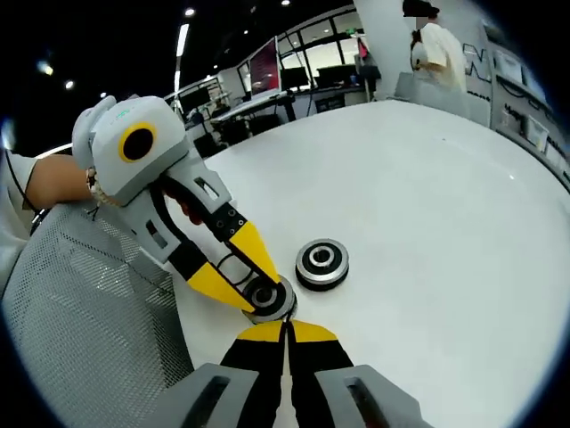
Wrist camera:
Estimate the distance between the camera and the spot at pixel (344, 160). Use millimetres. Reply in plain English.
The distance from the camera to the spot at pixel (344, 160) is 288 mm.
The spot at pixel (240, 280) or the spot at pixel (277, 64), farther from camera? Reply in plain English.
In this photo, of the spot at pixel (240, 280) and the spot at pixel (277, 64), the more distant one is the spot at pixel (277, 64).
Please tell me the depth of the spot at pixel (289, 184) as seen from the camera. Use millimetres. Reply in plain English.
The estimated depth of the spot at pixel (289, 184) from the camera is 271 mm.
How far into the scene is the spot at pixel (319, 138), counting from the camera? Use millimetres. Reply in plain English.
From the viewpoint of this photo, the spot at pixel (319, 138) is 391 mm away.
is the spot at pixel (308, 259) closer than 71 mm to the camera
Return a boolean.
false
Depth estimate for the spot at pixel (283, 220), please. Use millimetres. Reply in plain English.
The camera sees the spot at pixel (283, 220) at a depth of 216 mm.
